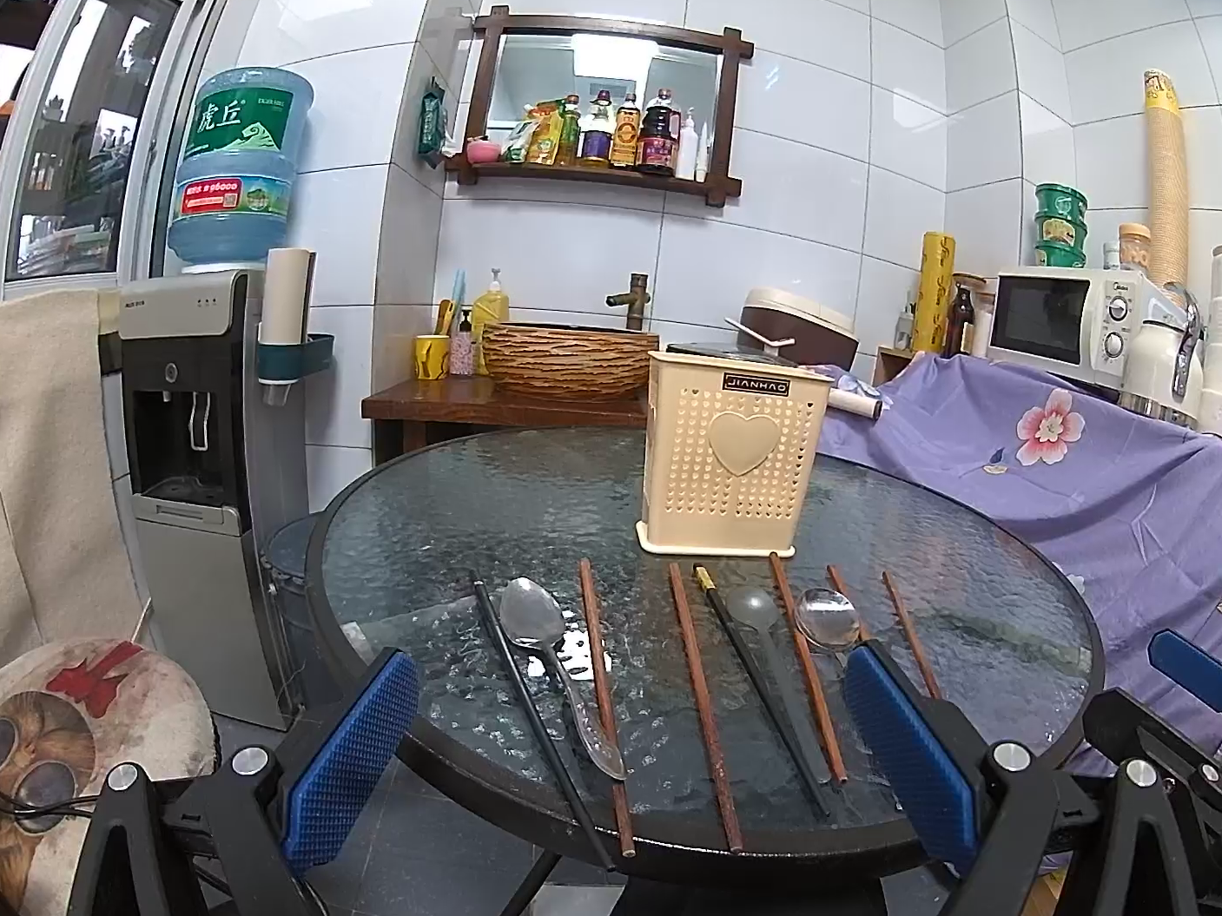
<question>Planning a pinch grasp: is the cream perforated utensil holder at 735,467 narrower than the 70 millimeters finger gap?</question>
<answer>No</answer>
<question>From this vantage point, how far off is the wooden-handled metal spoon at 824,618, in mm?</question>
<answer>318 millimeters</answer>
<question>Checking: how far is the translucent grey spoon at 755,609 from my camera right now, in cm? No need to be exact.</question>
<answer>34 centimeters</answer>
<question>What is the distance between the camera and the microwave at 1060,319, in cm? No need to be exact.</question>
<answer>82 centimeters</answer>
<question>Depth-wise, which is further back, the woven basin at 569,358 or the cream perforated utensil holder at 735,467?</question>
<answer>The woven basin</answer>
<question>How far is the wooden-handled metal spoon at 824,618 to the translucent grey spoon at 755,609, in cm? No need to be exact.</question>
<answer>5 centimeters</answer>
